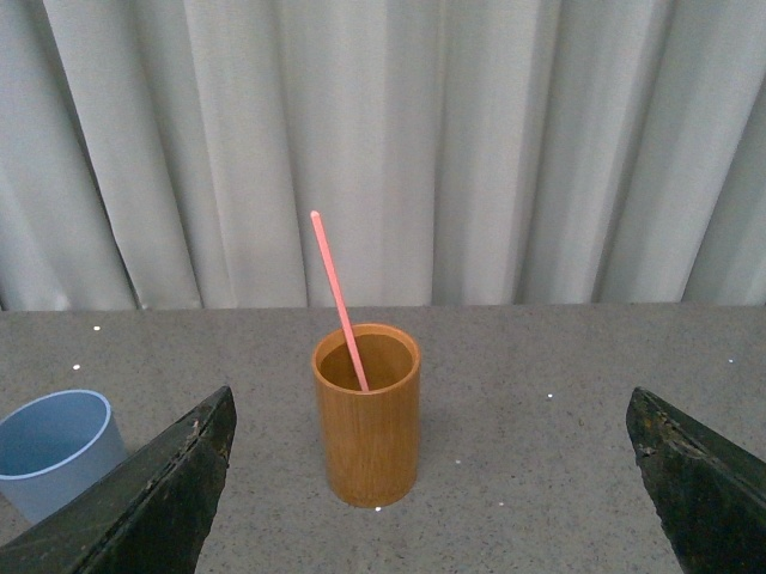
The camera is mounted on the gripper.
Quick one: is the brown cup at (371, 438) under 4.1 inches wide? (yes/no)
yes
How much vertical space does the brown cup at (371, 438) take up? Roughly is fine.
roughly 5 inches
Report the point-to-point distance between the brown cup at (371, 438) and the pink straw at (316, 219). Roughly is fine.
roughly 7 inches
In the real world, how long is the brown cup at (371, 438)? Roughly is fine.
roughly 6 inches
